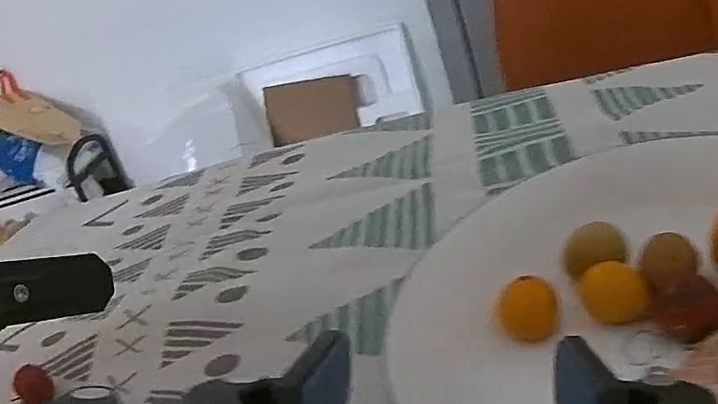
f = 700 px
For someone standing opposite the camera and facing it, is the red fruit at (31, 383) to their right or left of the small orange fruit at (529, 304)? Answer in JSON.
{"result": "right"}
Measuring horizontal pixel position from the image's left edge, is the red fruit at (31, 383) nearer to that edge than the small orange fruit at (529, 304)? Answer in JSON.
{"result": "yes"}
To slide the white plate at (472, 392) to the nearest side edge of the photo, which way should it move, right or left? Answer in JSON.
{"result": "right"}
